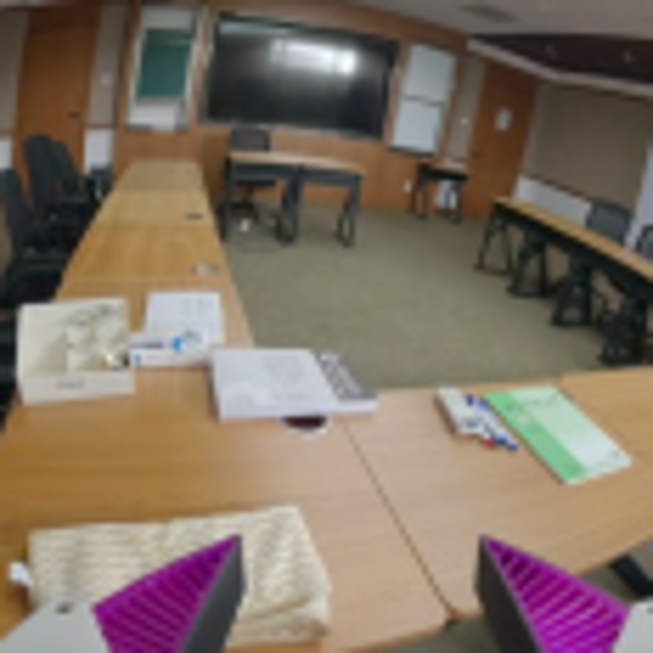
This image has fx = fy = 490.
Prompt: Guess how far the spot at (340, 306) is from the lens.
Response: approx. 338.9 centimeters

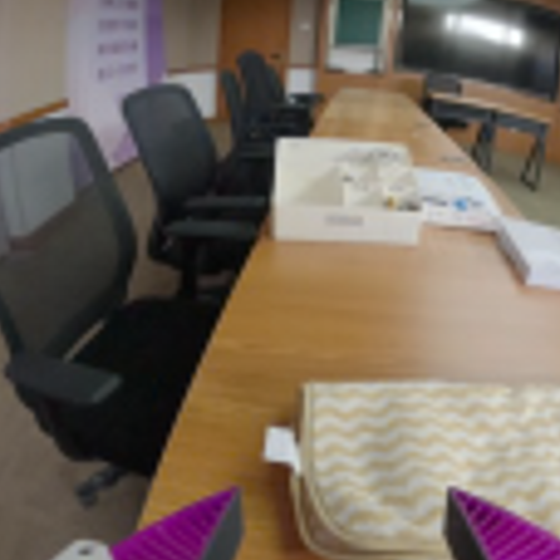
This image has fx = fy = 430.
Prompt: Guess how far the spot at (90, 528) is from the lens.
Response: approx. 91.9 centimeters

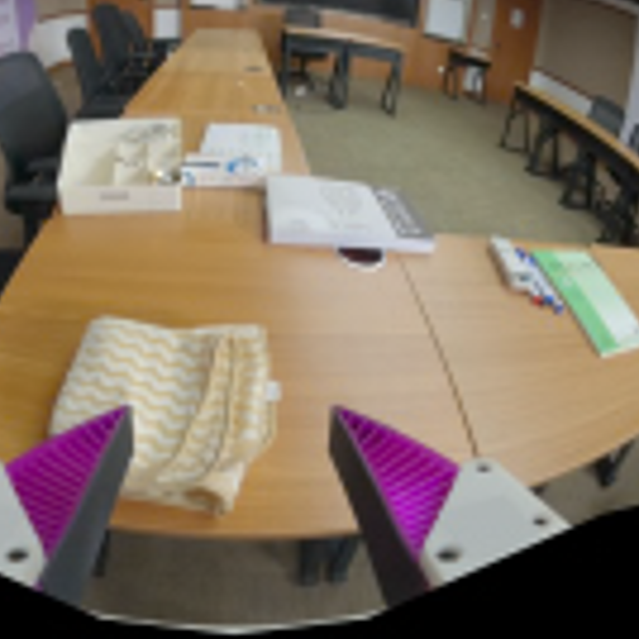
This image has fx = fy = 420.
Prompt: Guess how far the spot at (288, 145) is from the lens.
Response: approx. 95.1 centimeters

